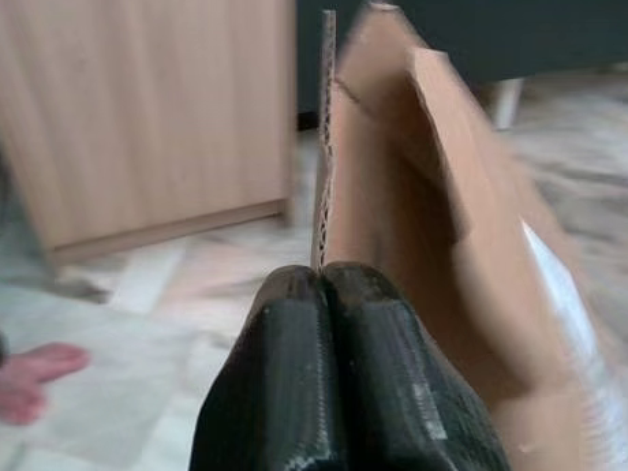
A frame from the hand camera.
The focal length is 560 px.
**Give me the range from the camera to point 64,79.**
Around 93.5 centimetres.

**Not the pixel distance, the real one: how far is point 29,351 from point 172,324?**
Around 26.7 centimetres.

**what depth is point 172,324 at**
Around 106.0 centimetres.

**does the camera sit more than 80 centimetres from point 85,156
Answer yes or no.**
Yes.

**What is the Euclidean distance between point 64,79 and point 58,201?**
Around 25.0 centimetres.

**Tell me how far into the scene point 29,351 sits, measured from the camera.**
Around 99.3 centimetres.

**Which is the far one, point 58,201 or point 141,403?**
Point 58,201.

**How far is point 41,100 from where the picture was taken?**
Around 93.9 centimetres.

